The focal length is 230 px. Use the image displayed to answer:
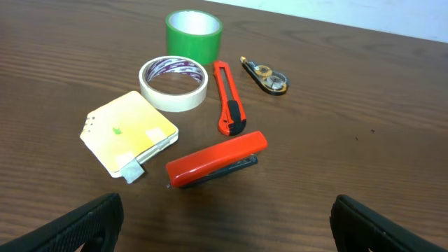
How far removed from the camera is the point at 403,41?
1.862ft

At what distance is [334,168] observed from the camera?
278 mm

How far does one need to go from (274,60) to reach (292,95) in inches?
3.56

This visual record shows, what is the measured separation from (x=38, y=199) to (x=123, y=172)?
7.6 centimetres

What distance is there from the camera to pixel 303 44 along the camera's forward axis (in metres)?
0.47

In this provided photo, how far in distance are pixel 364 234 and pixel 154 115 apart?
221 mm

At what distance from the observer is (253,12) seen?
1.744ft

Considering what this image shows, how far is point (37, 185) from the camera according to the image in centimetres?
21.0

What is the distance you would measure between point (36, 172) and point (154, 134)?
11.6 cm

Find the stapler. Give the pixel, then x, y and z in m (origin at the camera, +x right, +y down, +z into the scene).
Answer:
[215,159], at (-0.010, 0.035, 0.233)

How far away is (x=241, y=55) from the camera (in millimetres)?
406

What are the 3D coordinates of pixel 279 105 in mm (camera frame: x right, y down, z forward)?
(80, -30, 340)

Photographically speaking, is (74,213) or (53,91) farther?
(53,91)

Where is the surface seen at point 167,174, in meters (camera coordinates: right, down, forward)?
(-0.062, 0.052, 0.240)

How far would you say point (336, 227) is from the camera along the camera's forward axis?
92 millimetres

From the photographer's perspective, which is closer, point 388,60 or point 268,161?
point 268,161

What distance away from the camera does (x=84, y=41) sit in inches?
14.14

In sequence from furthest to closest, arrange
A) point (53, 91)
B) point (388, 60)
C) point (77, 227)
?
1. point (388, 60)
2. point (53, 91)
3. point (77, 227)
